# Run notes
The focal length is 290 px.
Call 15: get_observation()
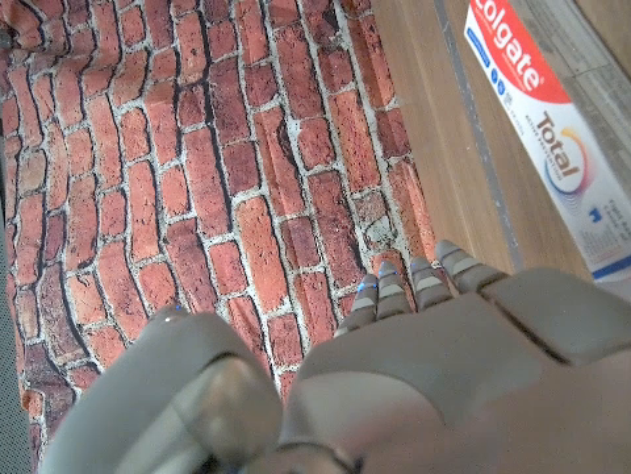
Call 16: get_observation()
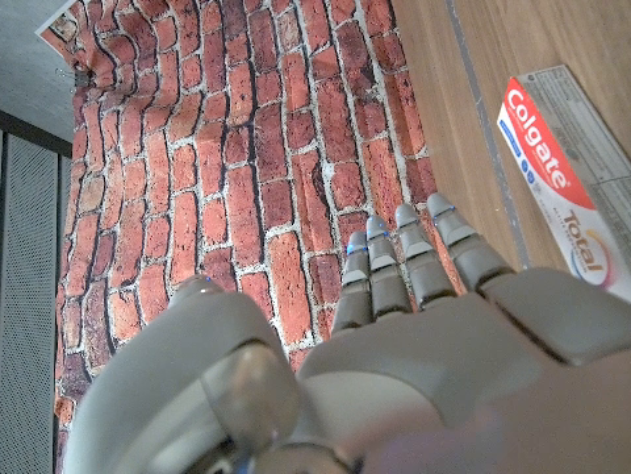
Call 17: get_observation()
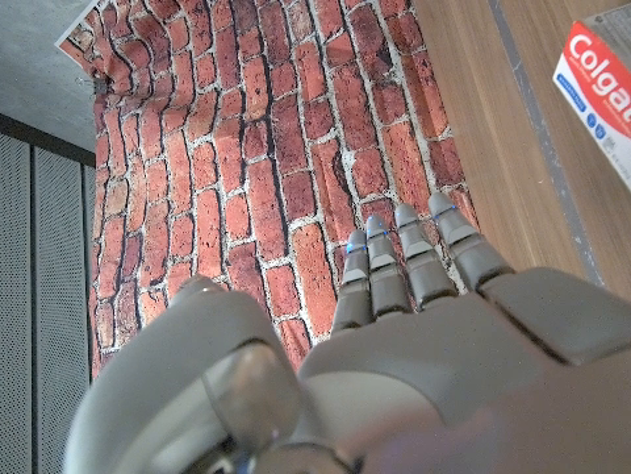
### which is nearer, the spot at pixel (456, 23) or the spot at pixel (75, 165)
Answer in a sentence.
I'd say the spot at pixel (456, 23).

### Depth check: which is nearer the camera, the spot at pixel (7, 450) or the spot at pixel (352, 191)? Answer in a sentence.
The spot at pixel (352, 191) is nearer the lens.

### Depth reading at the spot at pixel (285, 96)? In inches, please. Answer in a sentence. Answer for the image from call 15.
The camera is 21.8 inches from the spot at pixel (285, 96).

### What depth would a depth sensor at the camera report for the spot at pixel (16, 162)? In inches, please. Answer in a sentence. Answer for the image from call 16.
Its depth is about 52.8 inches.

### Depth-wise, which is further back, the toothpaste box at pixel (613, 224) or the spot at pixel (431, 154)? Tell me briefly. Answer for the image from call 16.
Probably the spot at pixel (431, 154).

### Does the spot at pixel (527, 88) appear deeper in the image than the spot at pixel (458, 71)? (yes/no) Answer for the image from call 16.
no

